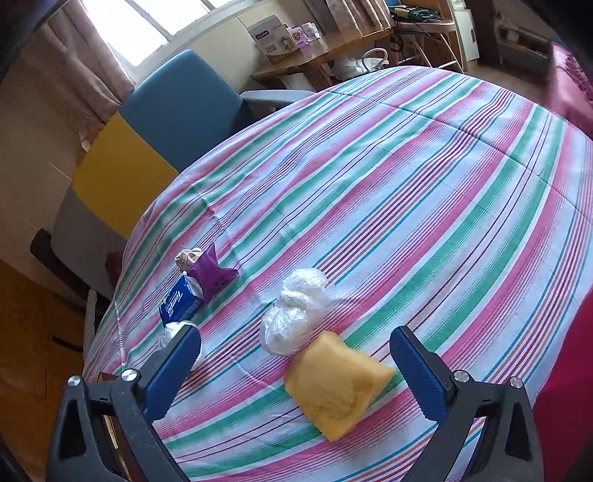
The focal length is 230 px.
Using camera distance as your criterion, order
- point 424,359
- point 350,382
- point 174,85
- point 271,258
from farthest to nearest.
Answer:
1. point 174,85
2. point 271,258
3. point 350,382
4. point 424,359

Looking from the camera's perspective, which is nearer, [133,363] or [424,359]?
[424,359]

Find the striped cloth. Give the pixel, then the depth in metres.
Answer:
(426, 193), 0.193 metres

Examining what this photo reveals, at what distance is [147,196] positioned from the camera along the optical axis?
2.453ft

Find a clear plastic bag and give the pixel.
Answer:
(296, 311)

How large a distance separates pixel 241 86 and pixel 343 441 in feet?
4.287

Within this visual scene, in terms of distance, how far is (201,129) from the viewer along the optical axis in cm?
70.7

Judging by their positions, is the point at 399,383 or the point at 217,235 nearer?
the point at 399,383

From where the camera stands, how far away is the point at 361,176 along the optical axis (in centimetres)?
24.1

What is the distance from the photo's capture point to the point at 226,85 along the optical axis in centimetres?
65.7

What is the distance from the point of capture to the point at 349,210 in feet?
0.758

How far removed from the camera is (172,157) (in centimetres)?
71.6

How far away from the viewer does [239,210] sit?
322 mm

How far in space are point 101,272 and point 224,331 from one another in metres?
1.019

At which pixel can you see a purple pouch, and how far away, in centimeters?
(211, 273), 25.4 centimeters

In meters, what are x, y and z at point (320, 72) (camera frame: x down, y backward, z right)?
(-0.633, -0.580, 0.087)

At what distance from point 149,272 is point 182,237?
10.9cm

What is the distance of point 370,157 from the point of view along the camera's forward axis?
0.249 m

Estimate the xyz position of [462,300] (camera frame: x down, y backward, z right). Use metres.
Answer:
(0.032, -0.137, 0.128)

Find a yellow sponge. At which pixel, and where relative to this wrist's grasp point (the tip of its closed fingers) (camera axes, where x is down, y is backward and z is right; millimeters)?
(336, 385), offset (44, 1, 25)

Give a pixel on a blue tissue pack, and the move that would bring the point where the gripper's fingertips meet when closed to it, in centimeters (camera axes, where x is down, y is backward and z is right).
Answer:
(181, 300), offset (1.7, -13.3, -14.7)

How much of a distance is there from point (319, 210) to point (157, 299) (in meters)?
0.308
